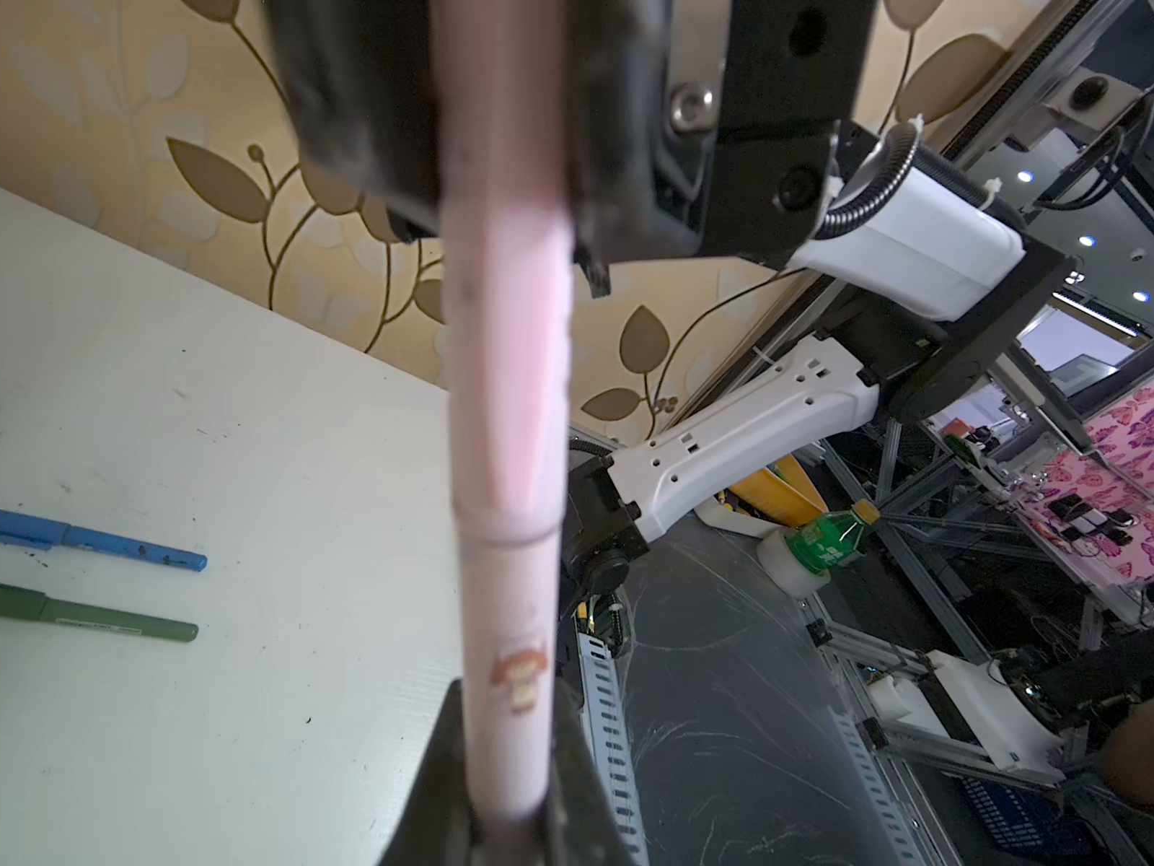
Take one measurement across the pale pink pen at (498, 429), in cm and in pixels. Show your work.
Real size ≈ 1.2 cm
Edge pixels: (450, 431), (566, 427)
Size in the image = √((566 - 450)² + (431 - 427)²) = 116 px
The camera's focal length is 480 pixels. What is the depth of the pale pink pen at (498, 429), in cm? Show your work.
Depth = focal length × real size / size in the image = 480 × 1.2 / 116 = 5.0 cm
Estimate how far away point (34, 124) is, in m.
0.512
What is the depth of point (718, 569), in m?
0.680
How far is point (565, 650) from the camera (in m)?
0.441
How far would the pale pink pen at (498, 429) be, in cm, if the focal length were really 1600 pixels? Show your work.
Depth = focal length × real size / size in the image = 1600 × 1.2 / 116 = 16.6 cm
